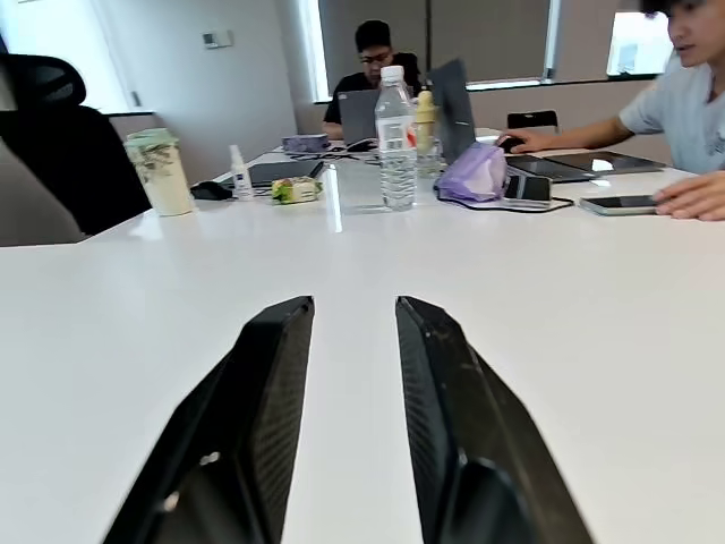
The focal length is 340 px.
how far away is the cup @ [163, 171] from the camera in this shot
A. 24 inches B. 14 inches

A

Pixel [448, 113] is how far from the camera?
A. 3 inches B. 14 inches C. 30 inches D. 6 inches

C

For my depth test, please say which of pixel [682, 194] and pixel [495, 150] is the farther object.
A. pixel [682, 194] B. pixel [495, 150]

B

What depth does the camera see pixel [164, 160] at?
A. 47 inches B. 24 inches

B

What is the distance between the camera and pixel [454, 345]?
A. 6 inches B. 3 inches C. 13 inches D. 1 inch

B

In three-dimensional space, how far apart are the cup @ [163, 171] and pixel [682, 194]?
A. 66 inches B. 33 inches C. 16 inches

B

At what distance from the camera does pixel [468, 162] appear?
A. 16 inches B. 25 inches C. 10 inches

B

